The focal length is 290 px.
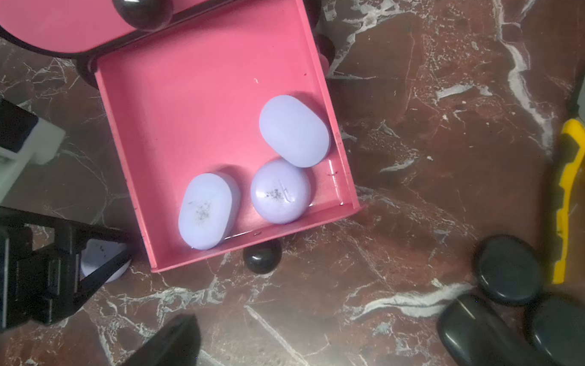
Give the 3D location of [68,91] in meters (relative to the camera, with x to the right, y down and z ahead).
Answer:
(-0.286, -0.113, 0.412)

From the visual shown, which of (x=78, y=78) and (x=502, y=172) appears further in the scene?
(x=78, y=78)

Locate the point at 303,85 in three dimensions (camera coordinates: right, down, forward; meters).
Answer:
(0.010, -0.077, 0.240)

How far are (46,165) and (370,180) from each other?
0.392 metres

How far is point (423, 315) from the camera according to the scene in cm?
23.0

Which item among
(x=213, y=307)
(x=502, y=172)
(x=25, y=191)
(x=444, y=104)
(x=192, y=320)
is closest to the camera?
(x=192, y=320)

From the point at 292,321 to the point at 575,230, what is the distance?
0.804 feet

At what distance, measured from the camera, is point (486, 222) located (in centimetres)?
22.6

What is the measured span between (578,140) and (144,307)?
413 mm

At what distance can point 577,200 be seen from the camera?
0.678ft

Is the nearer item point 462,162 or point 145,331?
point 462,162

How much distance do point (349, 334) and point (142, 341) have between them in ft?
0.653

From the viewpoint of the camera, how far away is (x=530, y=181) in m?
0.220

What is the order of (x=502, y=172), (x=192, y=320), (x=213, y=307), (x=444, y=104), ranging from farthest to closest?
(x=213, y=307) > (x=444, y=104) > (x=502, y=172) > (x=192, y=320)

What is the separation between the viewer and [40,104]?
42.3cm

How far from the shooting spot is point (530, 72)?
0.234 meters

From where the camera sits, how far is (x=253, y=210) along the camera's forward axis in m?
0.258

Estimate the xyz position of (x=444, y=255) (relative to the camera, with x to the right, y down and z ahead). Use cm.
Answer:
(12.9, 5.7, 23.3)

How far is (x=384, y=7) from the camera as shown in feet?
0.963

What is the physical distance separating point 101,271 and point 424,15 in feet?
1.247

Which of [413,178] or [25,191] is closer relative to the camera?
[413,178]

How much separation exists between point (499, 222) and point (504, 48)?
156 mm

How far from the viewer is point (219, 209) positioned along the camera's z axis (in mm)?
239
